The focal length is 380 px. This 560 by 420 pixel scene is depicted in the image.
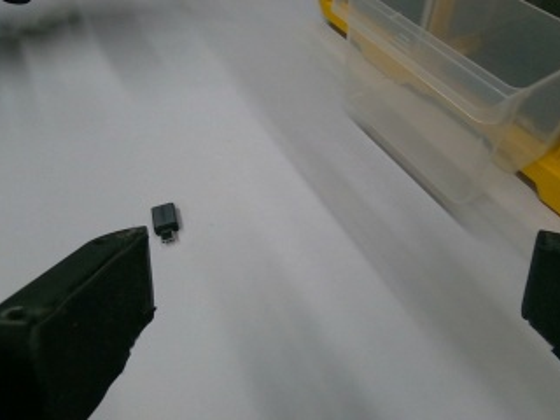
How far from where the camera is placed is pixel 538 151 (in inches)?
8.29

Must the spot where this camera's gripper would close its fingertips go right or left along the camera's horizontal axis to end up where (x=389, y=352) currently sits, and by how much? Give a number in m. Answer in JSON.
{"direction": "right", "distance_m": 0.041}

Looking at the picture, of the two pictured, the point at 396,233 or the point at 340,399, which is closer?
the point at 340,399

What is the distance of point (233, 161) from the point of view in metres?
0.271

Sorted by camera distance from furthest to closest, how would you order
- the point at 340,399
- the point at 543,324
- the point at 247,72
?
the point at 247,72 → the point at 340,399 → the point at 543,324

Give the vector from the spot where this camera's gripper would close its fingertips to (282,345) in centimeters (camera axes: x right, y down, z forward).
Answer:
(-1.3, 6.3, 8.3)

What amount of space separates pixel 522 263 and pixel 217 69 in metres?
0.279

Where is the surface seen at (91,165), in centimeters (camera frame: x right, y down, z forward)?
(-13.5, -3.2, 27.9)

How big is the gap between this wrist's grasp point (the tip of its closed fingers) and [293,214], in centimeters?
13.0

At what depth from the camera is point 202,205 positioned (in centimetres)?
25.1

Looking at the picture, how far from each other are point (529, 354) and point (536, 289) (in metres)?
0.132

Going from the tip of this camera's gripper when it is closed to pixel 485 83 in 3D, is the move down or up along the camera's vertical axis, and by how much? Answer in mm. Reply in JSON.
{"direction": "up", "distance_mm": 57}

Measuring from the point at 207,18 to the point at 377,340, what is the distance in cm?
35.3

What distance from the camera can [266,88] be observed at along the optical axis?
0.319m

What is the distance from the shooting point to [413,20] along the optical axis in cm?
25.1

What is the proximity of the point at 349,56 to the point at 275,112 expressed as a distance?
0.082 metres

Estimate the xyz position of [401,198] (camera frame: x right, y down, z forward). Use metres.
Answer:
(0.079, -0.007, 0.243)

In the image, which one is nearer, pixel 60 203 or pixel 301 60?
pixel 60 203

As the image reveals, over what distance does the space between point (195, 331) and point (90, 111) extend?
213 mm

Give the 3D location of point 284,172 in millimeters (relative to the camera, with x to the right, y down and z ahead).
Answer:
(3, -26, 263)

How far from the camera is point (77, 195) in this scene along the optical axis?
0.264 meters

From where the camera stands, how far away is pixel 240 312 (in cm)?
20.7

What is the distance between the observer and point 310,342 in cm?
19.5

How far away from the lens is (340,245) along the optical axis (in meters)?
0.226

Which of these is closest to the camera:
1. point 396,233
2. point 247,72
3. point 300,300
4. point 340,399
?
point 340,399

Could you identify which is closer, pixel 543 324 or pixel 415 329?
pixel 543 324

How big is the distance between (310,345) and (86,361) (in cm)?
14.3
